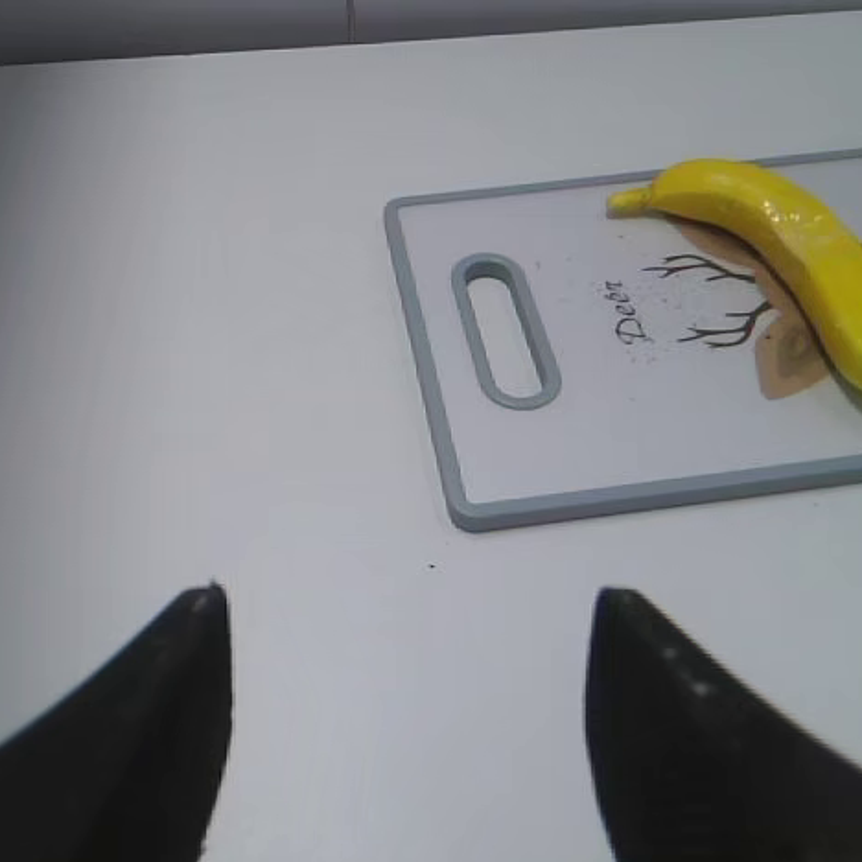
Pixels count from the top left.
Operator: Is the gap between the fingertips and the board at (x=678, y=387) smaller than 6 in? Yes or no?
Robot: no
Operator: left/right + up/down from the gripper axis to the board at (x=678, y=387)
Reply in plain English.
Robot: In the gripper frame, pointing the fingers straight at the board at (x=678, y=387) calls for a shift of 5.3 in to the right and 2.7 in down.
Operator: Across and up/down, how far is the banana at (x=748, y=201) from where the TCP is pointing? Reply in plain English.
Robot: That's 7.2 in to the right and 0.4 in up.
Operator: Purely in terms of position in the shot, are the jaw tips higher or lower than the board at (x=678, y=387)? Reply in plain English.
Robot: In the shot, the jaw tips appear lower than the board at (x=678, y=387).
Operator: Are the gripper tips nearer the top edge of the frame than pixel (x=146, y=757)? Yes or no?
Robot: Yes.
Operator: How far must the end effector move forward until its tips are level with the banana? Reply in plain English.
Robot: 15.3 in along the approach axis.
